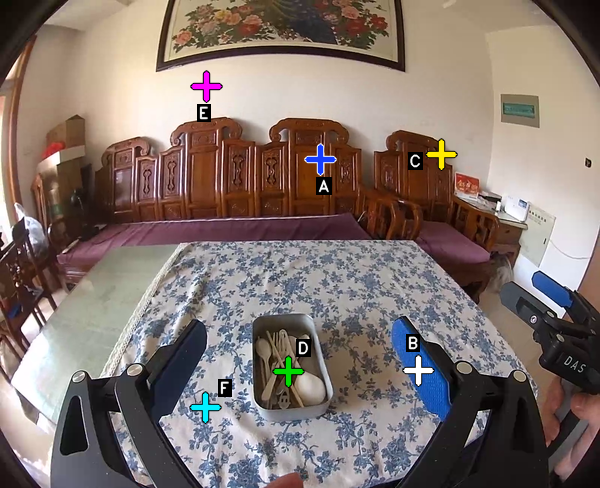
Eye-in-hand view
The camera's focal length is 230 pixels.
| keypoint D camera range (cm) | 39.0 |
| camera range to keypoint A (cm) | 141.0 |
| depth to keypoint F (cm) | 30.9 |
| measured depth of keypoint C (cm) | 141.8 |
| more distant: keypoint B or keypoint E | keypoint E |
